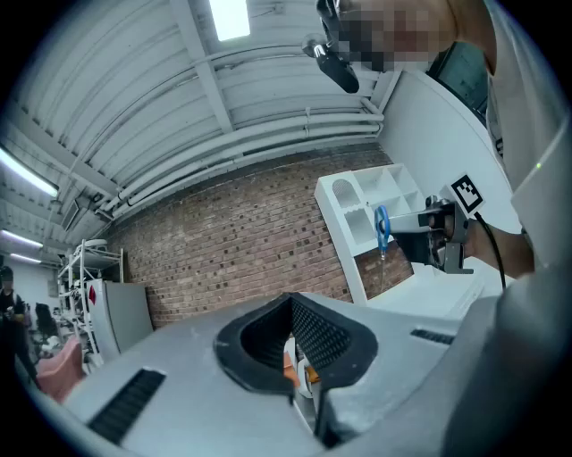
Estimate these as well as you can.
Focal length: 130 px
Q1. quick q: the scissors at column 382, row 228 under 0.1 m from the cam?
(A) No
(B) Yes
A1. (A)

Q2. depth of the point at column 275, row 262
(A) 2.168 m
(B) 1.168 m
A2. (B)

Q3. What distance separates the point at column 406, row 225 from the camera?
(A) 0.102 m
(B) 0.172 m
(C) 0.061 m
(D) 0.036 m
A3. (B)

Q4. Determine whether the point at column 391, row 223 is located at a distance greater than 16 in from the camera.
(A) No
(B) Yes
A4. (A)

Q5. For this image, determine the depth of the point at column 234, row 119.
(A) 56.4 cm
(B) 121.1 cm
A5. (B)

